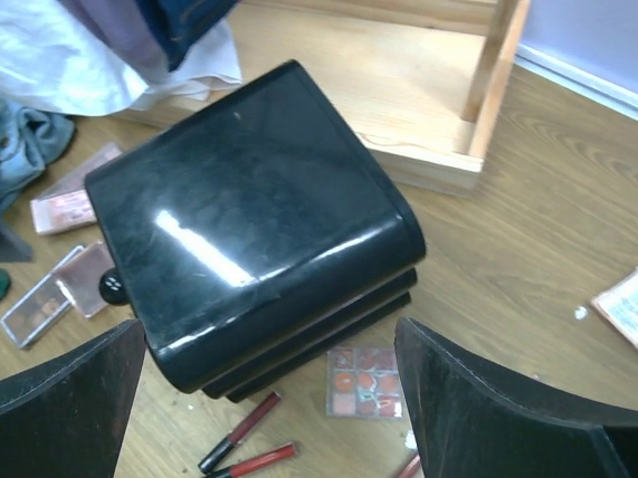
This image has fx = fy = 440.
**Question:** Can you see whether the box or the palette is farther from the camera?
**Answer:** The palette

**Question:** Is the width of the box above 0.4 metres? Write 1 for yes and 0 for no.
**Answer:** 0

